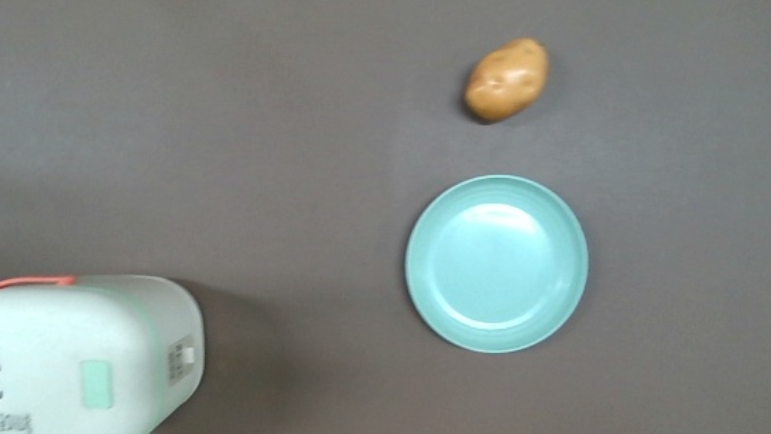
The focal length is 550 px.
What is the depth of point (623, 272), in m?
0.623
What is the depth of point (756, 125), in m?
0.595
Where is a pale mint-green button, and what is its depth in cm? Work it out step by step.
Location: (94, 370)
Edges: (96, 360), (96, 409)
Span in the image = 409 - 360 = 49 px
Actual span ~ 4.4 cm
Depth = focal length * actual span / span in the image = 550 * 4.4 / 49 = 49.4 cm
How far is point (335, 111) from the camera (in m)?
0.617
